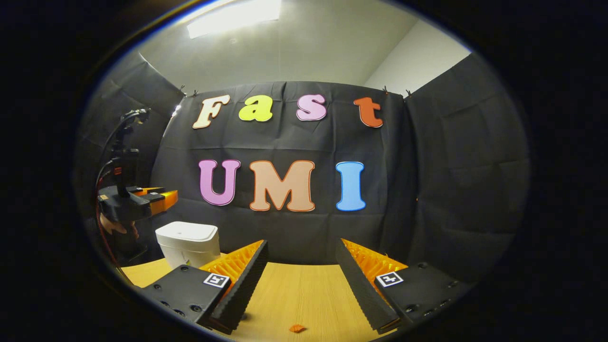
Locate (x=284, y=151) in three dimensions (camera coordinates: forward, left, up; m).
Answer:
(0.831, 0.083, 0.214)

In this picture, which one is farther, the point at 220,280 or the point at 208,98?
the point at 208,98

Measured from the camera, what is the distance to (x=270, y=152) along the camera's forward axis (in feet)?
2.741

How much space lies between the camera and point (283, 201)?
790mm

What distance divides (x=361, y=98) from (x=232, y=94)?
984 millimetres

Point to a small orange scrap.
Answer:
(298, 328)

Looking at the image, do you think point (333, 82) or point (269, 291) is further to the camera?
point (333, 82)

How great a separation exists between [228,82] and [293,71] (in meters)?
1.018

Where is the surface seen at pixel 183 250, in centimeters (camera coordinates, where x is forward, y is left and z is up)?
(31.6, 33.7, -21.2)

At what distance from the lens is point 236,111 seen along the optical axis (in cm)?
90.8

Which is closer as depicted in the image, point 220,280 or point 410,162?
point 220,280

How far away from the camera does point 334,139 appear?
0.836 metres

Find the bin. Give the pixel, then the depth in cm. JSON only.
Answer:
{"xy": [188, 243], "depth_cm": 32.6}

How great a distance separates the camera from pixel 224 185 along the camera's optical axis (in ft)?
2.672

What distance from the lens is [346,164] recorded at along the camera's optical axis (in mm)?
804

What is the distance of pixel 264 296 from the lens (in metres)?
0.425

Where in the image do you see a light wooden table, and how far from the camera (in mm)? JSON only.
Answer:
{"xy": [295, 295], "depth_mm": 448}

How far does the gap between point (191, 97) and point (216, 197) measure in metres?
1.174

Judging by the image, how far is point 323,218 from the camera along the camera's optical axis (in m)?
0.768

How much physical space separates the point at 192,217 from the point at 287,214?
0.606m
